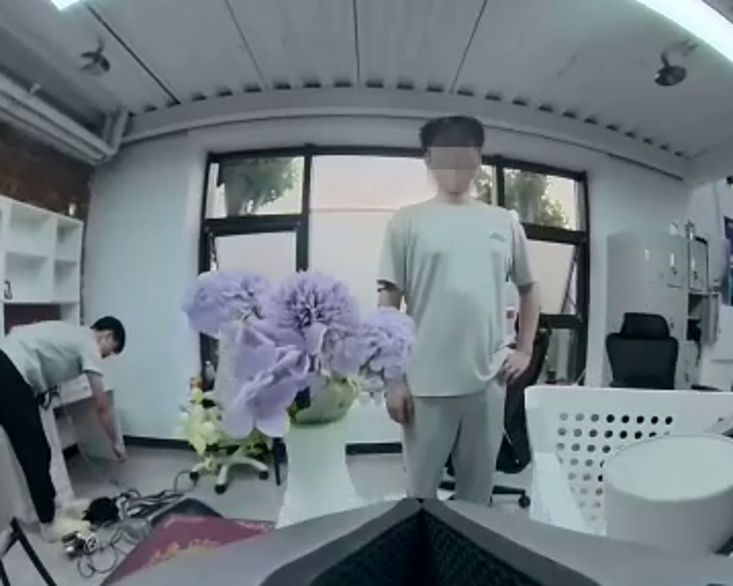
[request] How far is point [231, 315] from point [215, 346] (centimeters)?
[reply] 282.6 centimeters
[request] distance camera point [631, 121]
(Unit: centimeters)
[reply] 201.6 centimeters
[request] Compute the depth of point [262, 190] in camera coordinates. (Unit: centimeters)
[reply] 272.6 centimeters
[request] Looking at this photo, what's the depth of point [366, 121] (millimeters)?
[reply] 2428 millimeters
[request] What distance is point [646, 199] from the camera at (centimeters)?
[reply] 232.5 centimeters
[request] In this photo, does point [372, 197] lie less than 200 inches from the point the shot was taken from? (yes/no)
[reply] yes
